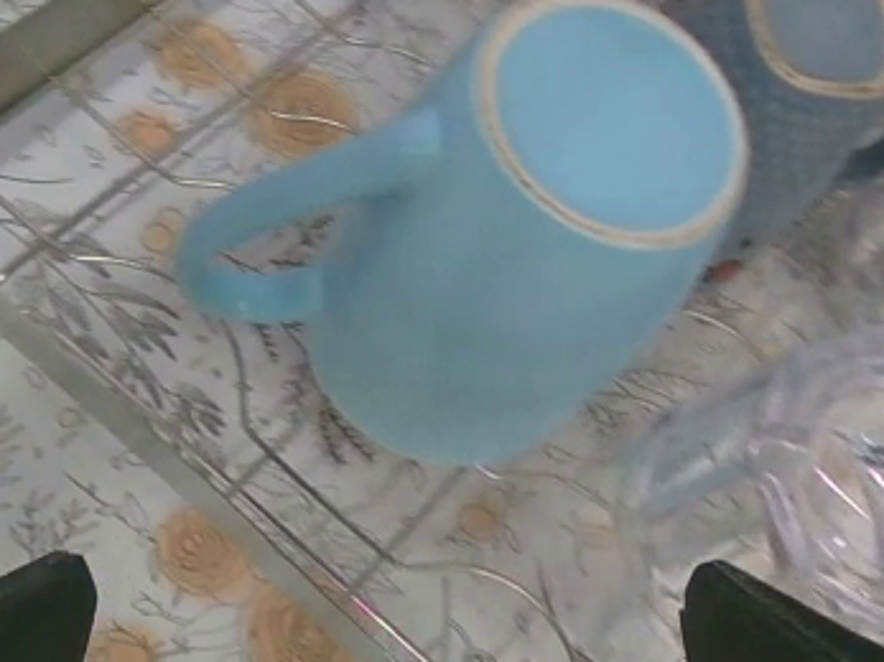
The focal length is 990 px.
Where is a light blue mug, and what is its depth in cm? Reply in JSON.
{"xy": [543, 204], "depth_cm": 18.0}
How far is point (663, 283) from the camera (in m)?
0.193
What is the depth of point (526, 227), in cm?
18.3
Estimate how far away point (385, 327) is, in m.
0.225
